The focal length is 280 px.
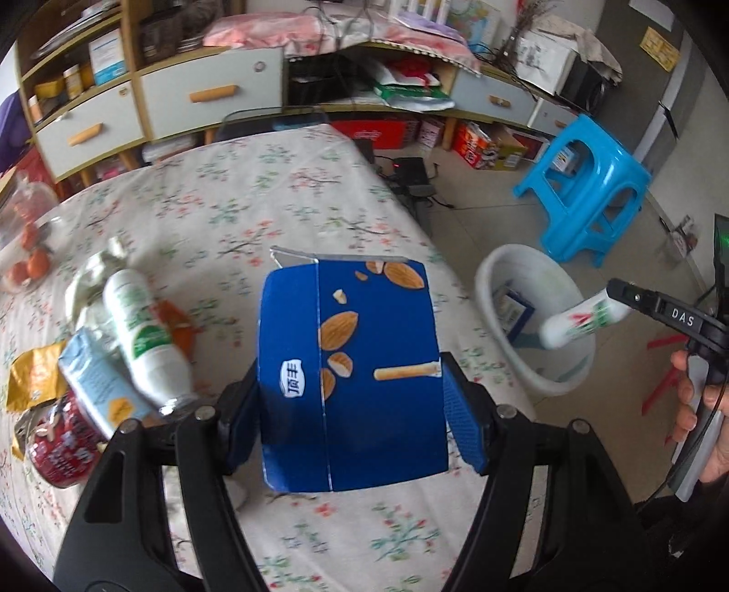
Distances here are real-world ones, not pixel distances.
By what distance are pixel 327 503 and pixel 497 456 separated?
133mm

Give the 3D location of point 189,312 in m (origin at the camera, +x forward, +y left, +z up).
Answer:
(0.196, 0.132, -0.020)

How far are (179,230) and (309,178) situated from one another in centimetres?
15.2

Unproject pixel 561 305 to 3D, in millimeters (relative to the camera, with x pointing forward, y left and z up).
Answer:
(310, -287, -26)

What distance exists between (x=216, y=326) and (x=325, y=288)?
5.16 inches

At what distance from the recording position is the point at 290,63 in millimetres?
533

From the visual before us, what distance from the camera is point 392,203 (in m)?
0.291

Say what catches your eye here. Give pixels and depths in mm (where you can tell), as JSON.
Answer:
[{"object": "floral table", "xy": [273, 200], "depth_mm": 271}, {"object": "blue almond-snack carton", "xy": [348, 369], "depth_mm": 97}, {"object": "yellow wrapper", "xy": [32, 380]}, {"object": "light-blue carton", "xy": [98, 380]}, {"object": "bottle", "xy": [579, 321]}, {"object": "red can", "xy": [62, 444]}]

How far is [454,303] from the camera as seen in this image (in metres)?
0.232

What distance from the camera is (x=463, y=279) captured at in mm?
663

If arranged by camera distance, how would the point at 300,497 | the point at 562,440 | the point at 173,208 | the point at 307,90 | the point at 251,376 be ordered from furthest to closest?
1. the point at 307,90
2. the point at 173,208
3. the point at 300,497
4. the point at 251,376
5. the point at 562,440

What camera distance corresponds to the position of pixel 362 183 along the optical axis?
30.1 cm

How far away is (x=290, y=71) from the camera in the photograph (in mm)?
556

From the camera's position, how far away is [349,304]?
0.106 metres

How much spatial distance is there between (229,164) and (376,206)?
18.9 centimetres

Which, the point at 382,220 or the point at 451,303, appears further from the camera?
the point at 382,220

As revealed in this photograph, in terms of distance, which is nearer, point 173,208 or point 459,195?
point 173,208

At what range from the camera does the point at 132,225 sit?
23.2 centimetres
